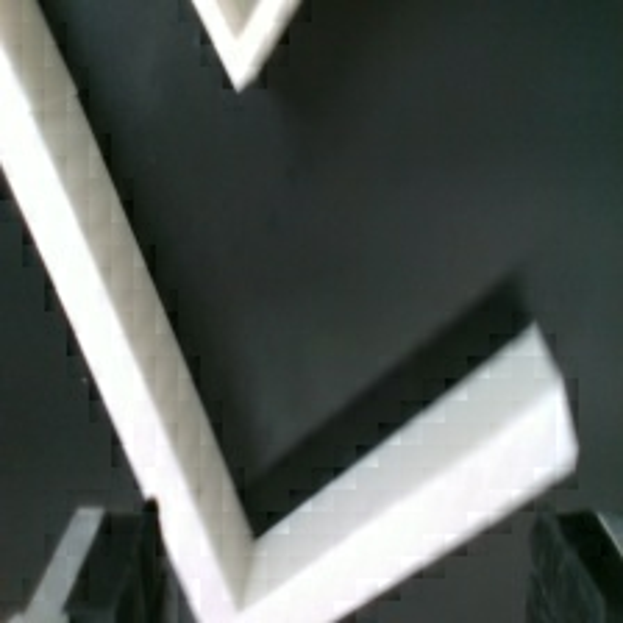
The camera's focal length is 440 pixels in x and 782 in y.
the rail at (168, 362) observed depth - 20 cm
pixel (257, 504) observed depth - 23 cm
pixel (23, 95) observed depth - 17 cm
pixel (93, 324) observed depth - 18 cm
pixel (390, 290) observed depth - 20 cm
